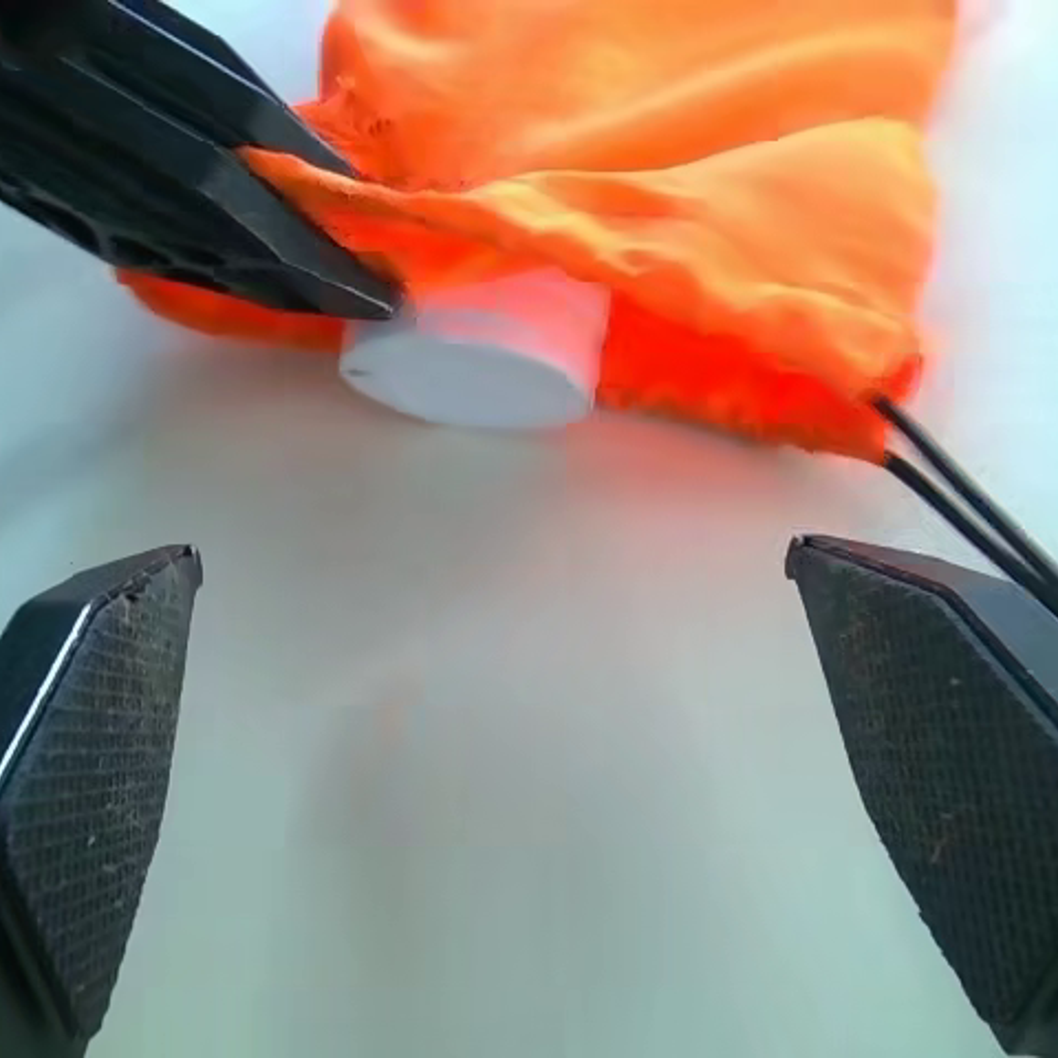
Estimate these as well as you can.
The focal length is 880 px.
[request] how long is the light white tube at 474,349 actually, not in the image
[reply] 4.2 cm
[request] Say the depth of the light white tube at 474,349.
[reply] 13.6 cm
